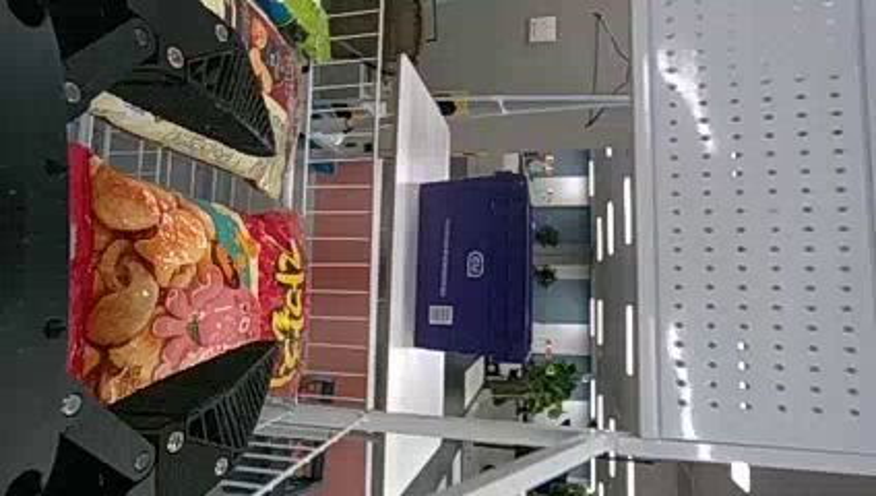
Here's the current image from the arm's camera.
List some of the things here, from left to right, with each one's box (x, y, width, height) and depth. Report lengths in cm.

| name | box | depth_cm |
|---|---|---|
| dark blue box | [415, 174, 118, 188] | 129.8 |
| green potted plant | [488, 362, 90, 55] | 854.3 |
| green potted plant | [535, 223, 25, 25] | 981.5 |
| white perforated metal panel | [636, 0, 240, 455] | 37.3 |

